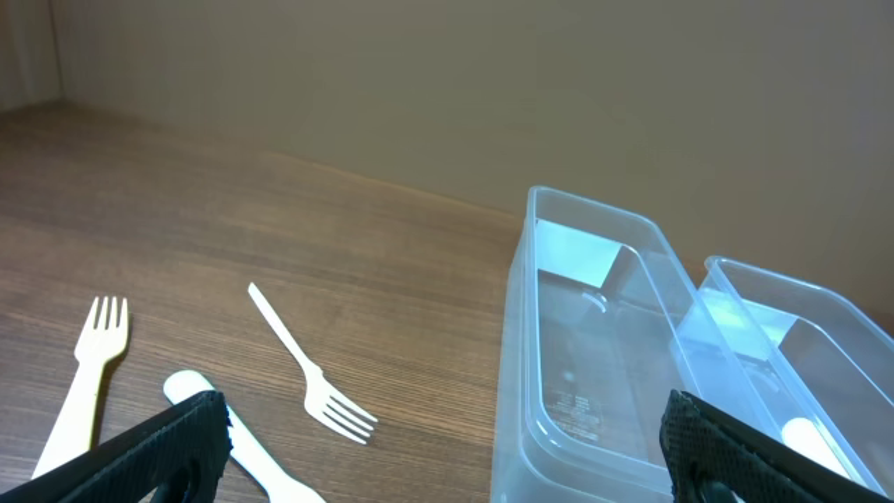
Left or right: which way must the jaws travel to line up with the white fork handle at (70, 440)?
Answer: Left.
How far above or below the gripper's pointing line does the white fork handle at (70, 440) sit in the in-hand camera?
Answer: Down: 11.6 cm.
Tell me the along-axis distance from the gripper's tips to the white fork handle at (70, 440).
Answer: 9.3 cm.
